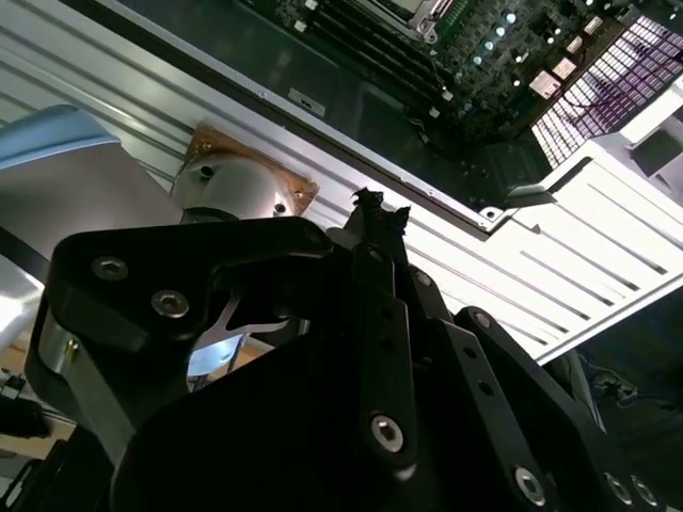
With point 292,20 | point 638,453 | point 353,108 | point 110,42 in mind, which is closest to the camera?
point 353,108

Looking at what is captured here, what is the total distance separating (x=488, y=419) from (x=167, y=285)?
0.203 feet

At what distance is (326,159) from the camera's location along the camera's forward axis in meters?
0.501

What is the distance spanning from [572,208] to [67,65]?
23.70 inches

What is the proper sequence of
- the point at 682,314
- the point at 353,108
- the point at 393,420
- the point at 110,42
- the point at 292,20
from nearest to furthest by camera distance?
the point at 393,420, the point at 353,108, the point at 292,20, the point at 110,42, the point at 682,314

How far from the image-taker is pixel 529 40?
14.62 inches

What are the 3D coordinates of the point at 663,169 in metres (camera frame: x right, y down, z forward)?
(0.321, -0.084, 0.416)

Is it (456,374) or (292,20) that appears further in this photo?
(292,20)

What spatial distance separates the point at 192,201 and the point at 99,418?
1.365 ft

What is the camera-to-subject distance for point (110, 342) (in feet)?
0.229

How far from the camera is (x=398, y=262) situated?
0.127 m

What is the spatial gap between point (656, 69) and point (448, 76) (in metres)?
0.168

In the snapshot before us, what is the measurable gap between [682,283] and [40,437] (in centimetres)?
187.2

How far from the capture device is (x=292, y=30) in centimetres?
38.6

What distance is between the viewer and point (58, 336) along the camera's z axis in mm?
74

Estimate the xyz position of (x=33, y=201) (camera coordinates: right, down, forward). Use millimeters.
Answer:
(-207, -36, 284)

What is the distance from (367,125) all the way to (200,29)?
14.4cm

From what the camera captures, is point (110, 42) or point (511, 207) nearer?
point (511, 207)

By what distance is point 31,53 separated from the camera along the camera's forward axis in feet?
1.477

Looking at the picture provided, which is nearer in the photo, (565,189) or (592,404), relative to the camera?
(565,189)

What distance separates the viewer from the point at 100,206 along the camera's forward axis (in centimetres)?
31.4

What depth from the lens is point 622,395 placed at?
2.182m

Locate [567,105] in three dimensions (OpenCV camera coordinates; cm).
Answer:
(19.2, -12.6, 35.5)
